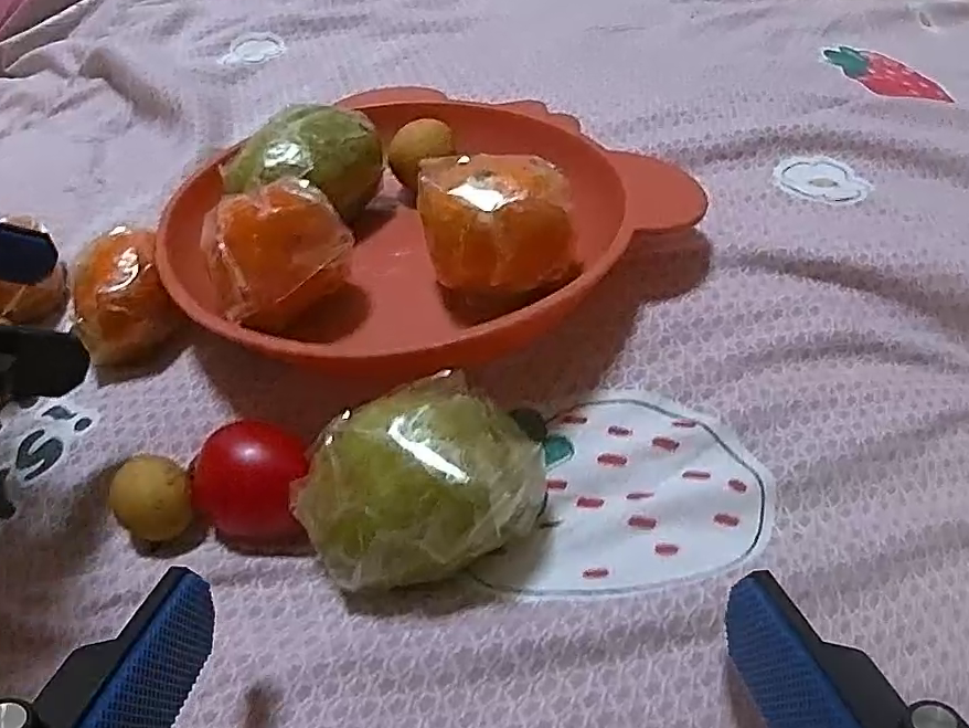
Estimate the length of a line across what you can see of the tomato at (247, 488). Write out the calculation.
Physical size ≈ 3.1 cm
Edges: (244, 548), (251, 420)
Size in pixels = √((251 − 244)² + (548 − 420)²) = 128 px
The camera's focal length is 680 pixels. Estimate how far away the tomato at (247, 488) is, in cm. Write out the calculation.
Depth = focal length × physical size ÷ size in pixels = 680 × 3.1 ÷ 128 = 16.5 cm
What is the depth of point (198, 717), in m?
0.122
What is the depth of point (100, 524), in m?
0.159
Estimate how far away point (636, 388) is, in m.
0.162
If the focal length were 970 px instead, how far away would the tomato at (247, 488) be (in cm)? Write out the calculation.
Depth = focal length × physical size ÷ size in pixels = 970 × 3.1 ÷ 128 = 23.5 cm
